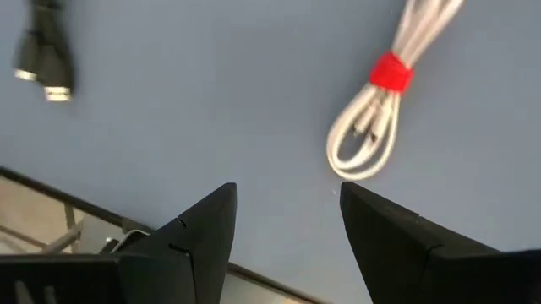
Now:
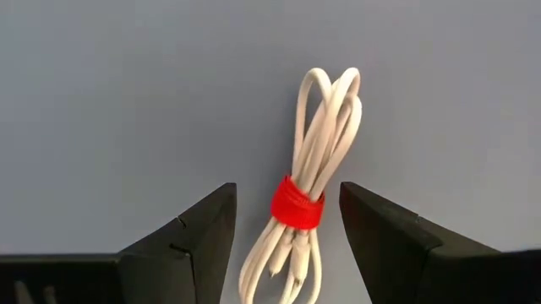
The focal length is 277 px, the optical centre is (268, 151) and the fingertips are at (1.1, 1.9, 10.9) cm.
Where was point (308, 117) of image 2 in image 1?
[419, 2]
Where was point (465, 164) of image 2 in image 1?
out of view
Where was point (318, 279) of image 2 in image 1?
[390, 144]
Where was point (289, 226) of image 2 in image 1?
[381, 88]
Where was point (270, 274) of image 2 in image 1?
[354, 131]
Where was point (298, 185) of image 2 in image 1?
[398, 54]
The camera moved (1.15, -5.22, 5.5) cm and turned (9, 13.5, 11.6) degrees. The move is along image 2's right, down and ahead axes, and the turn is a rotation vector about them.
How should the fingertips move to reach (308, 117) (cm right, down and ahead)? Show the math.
Same point in image 1: (419, 2)
Lens distortion: small
Without the rotation = (419, 2) rotated by (-9, -13.5, -11.6) degrees = (313, 46)
Parallax in y = 46 − 117 = -71 px
Pixels from centre = 46 − 151 = -105 px
Depth = (focal length × move down − pixels from centre × move ahead) ÷ parallax = (277 × (-5.22) − (-105) × 5.5) ÷ (-71) = (-1445.94 − (-577.5)) ÷ (-71) = -868.44 ÷ (-71) = 12.2 cm
Right of the camera = (x − centre x) × depth ÷ focal length = (308 − 268) × 12.2 ÷ 277 = 1.8 cm
Down from the camera = (y − centre y) × depth ÷ focal length = (117 − 151) × 12.2 ÷ 277 = -1.5 cm
From the fingertips = (right, down, depth) − fingertips = (1.8, -1.5, 12.2) − (1.1, 1.9, 10.9) = (0.7, -3.4, 1.3) cm
Would closing now pinch that exact spot? no
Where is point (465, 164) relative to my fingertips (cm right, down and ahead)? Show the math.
Same point in image 1: out of view, so can't triangulate
Depth by eye ≈ 12.8 cm
Right of the camera = (x − centre x) × depth ÷ focal length = (465 − 268) × 12.8 ÷ 277 = 9.1 cm
Down from the camera = (y − centre y) × depth ÷ focal length = (164 − 151) × 12.8 ÷ 277 = 0.6 cm
From the fingertips = (right, down, depth) − fingertips = (9.1, 0.6, 12.8) − (1.1, 1.9, 10.9) = (8.0, -1.3, 1.9) cm
Would closing now pinch that exact spot? no
